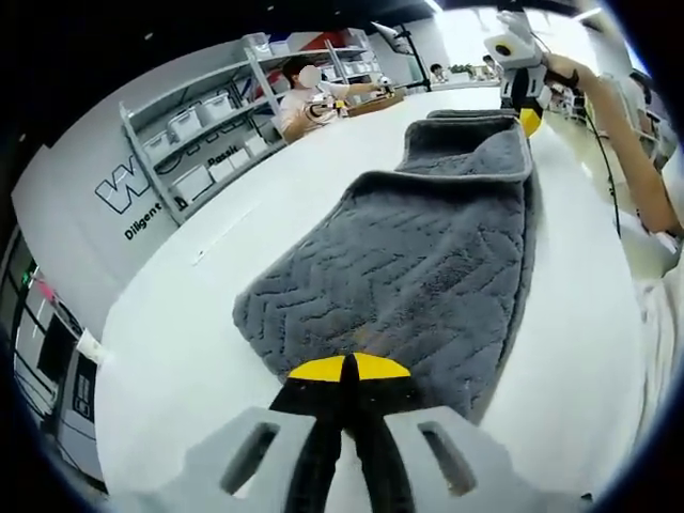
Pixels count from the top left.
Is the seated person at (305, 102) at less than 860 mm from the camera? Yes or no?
no
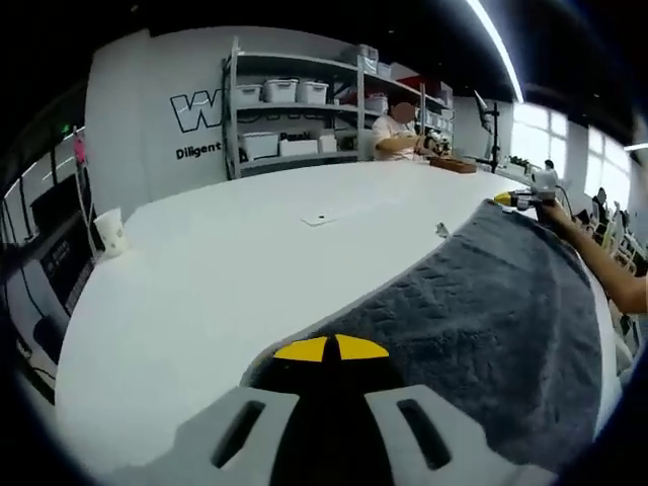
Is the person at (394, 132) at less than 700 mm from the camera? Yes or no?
no
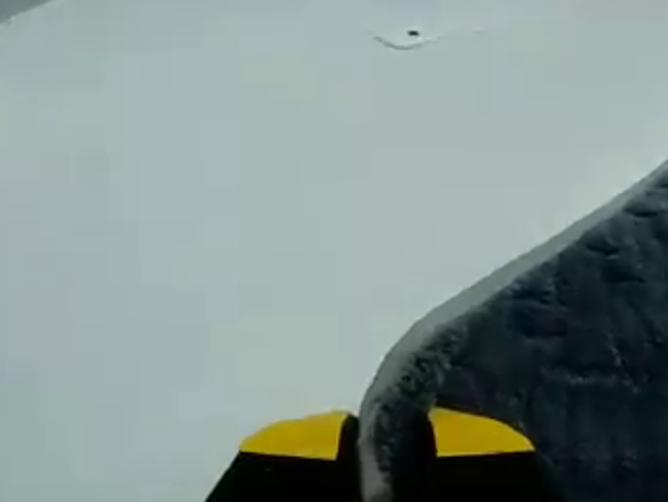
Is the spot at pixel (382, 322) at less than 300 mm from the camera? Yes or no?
yes
